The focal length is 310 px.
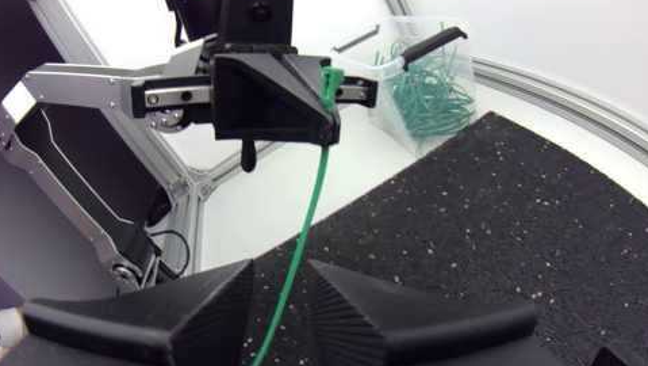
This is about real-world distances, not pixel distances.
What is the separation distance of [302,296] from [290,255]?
3.15 inches

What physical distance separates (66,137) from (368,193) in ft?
5.519

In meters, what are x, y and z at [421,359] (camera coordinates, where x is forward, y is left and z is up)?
(0.041, -0.016, -0.027)

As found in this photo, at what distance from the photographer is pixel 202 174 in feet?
2.500

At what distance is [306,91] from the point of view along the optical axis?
0.126 m

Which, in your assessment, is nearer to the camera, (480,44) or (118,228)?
(118,228)

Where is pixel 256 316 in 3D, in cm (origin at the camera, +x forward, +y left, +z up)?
(37.2, 8.5, -17.6)

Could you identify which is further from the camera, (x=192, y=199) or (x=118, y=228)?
(x=192, y=199)

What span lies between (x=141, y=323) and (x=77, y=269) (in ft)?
5.552

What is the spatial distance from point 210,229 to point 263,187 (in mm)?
148

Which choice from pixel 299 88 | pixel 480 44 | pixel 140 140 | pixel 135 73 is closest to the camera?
pixel 299 88

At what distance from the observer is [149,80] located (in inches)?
6.06

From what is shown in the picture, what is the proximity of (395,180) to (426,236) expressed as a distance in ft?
0.402

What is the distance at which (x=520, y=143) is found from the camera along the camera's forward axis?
384mm

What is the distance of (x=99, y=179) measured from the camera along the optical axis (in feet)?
4.694

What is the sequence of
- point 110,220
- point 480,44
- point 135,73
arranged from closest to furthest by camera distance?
point 135,73, point 110,220, point 480,44

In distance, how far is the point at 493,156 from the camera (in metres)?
0.394

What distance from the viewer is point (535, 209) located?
0.300 meters

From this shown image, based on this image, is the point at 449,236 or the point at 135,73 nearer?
the point at 135,73

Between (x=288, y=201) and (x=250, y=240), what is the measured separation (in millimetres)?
102

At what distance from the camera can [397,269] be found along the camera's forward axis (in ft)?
1.117

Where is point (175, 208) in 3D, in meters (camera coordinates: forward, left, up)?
(0.700, 0.368, -0.063)

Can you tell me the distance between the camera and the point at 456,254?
0.316 meters
